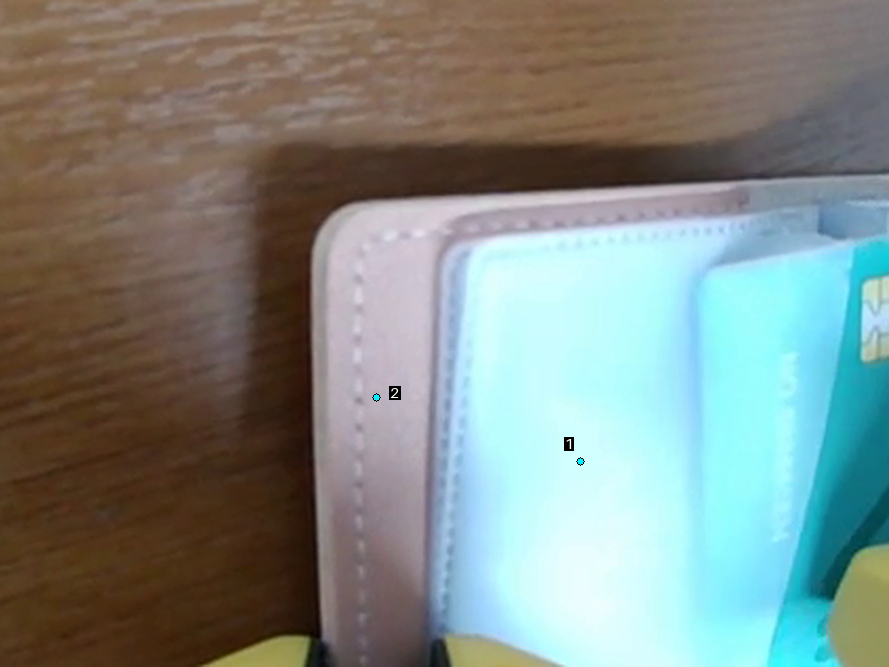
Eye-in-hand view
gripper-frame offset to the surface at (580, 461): right 2 cm / up 2 cm / forward 1 cm
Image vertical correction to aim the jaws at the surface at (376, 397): up
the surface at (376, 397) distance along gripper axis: 1 cm
